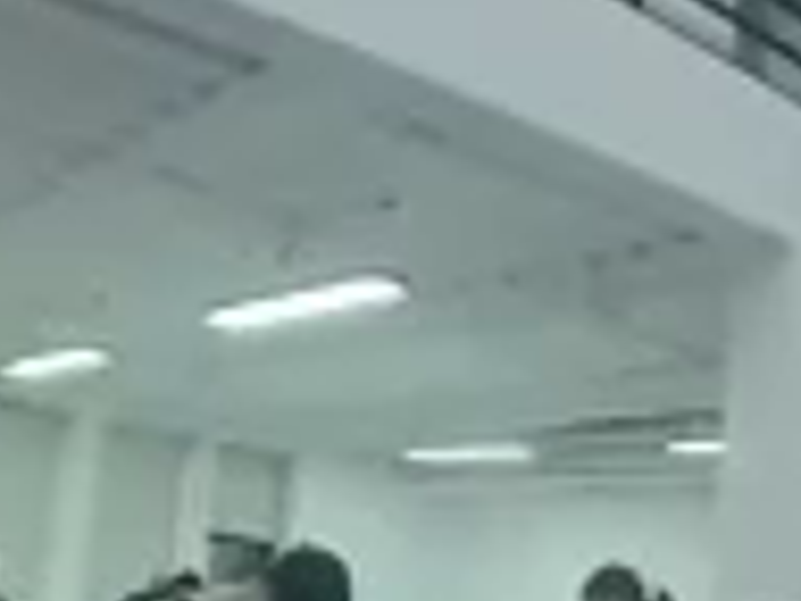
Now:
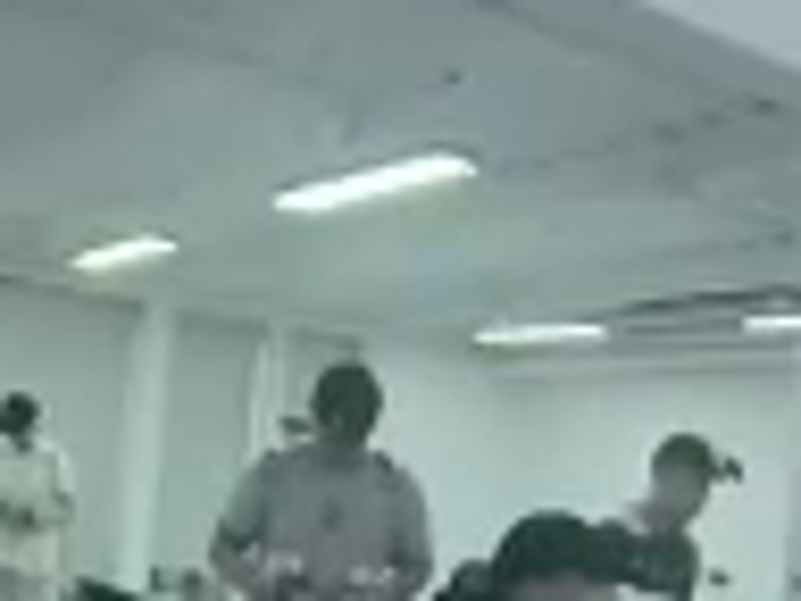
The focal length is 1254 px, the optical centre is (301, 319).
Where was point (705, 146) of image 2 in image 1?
[631, 274]
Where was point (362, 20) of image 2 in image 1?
[298, 146]
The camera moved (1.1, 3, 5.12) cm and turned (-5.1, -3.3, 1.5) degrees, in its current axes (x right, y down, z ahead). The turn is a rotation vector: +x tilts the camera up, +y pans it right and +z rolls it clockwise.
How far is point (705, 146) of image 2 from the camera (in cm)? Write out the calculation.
In image 1: (631, 274)
Lens distortion: too large to triangulate
Estimated depth ≈ 486.9 cm
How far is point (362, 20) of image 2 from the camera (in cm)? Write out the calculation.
In image 1: (298, 146)
Lens distortion: small
With the camera's turn undone = (298, 146) rotated by (5.1, 3.3, -1.5) degrees = (365, 29)
Shift in y = 29 − 20 = 9 px, too small to triangulate
Estimated depth ≈ 408.7 cm
